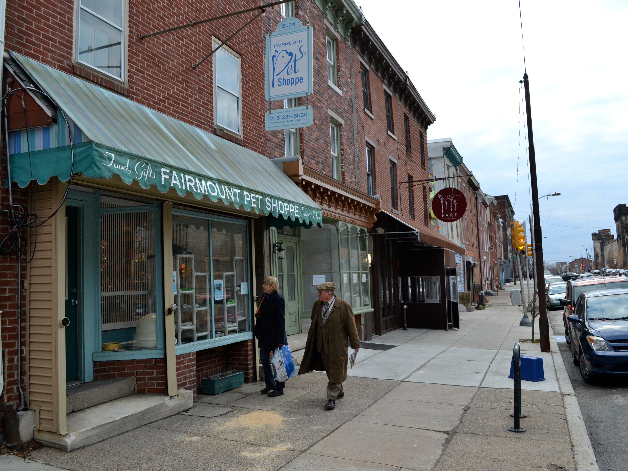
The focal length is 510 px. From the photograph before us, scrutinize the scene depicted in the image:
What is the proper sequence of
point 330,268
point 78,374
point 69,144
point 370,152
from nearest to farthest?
point 69,144 → point 78,374 → point 330,268 → point 370,152

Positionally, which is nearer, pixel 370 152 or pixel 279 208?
pixel 279 208

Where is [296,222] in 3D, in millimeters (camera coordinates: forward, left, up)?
(10330, 350, 265)

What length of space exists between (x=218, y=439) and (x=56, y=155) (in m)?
3.51

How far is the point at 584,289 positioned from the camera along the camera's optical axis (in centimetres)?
1815

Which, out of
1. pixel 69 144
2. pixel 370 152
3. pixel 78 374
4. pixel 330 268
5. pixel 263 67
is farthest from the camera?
pixel 370 152

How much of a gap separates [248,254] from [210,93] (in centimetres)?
288

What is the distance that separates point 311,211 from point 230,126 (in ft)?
7.29

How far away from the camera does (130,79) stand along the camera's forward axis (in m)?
7.18

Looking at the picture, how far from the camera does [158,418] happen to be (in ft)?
21.5

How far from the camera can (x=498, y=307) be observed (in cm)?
3100

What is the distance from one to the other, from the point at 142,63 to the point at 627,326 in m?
8.99

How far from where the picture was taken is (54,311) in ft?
17.6

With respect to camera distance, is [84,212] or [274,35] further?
[274,35]

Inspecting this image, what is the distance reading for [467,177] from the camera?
136ft

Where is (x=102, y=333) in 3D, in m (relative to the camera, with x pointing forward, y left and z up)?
(6.81, 2.81, -1.30)

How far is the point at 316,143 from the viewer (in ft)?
43.2

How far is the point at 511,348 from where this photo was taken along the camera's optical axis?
1373 centimetres

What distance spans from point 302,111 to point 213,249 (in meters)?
3.02

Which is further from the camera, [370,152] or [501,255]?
[501,255]

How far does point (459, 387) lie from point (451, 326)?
34.1 feet

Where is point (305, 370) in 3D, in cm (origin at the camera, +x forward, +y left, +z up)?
(759, 12, -200)

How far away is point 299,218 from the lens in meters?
8.71
